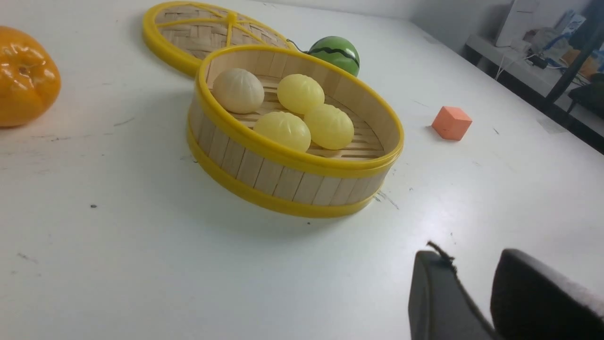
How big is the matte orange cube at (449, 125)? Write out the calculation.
Actual span ≈ 5.2 cm
Edge pixels: (442, 138), (460, 108)
Span in the image = √((460 − 442)² + (138 − 108)²) = 35 px
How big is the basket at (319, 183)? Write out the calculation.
Actual span ≈ 19.5 cm
Edge pixels: (195, 94), (387, 171)
Span in the image = √((387 − 195)² + (171 − 94)²) = 207 px
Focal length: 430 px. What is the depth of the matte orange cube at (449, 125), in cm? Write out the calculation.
Depth = focal length × actual span / span in the image = 430 × 5.2 / 35 = 63.9 cm
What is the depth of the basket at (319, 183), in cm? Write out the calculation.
Depth = focal length × actual span / span in the image = 430 × 19.5 / 207 = 40.5 cm
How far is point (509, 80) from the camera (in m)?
1.192
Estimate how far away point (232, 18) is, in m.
0.594
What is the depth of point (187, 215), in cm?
35.5
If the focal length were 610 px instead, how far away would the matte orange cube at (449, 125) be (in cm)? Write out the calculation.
Depth = focal length × actual span / span in the image = 610 × 5.2 / 35 = 90.6 cm
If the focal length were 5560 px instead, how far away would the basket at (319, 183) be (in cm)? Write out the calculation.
Depth = focal length × actual span / span in the image = 5560 × 19.5 / 207 = 523.8 cm
